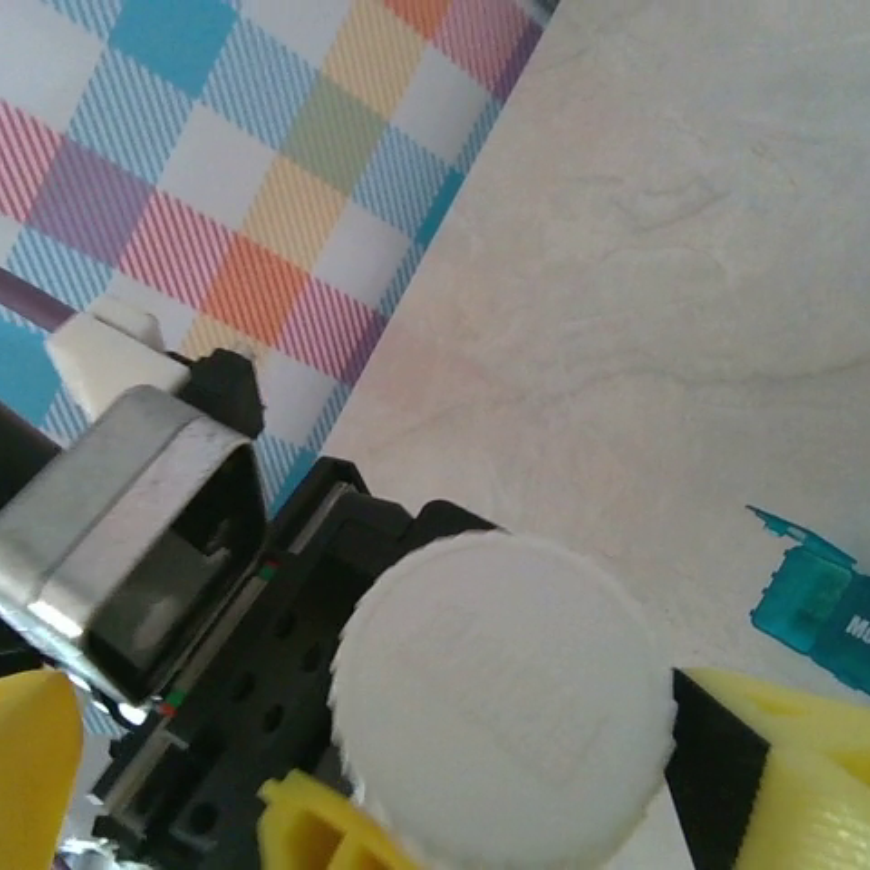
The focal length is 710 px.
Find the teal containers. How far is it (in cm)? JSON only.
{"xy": [847, 626], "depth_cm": 26.1}
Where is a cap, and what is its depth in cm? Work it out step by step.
Location: (502, 696)
Edges: (328, 699), (673, 699)
Span in the image = 673 − 328 = 345 px
Physical span ≈ 3.9 cm
Depth = focal length × physical span / span in the image = 710 × 3.9 / 345 = 8.0 cm
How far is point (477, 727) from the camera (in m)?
0.079
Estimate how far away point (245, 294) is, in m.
0.733
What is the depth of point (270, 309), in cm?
74.7
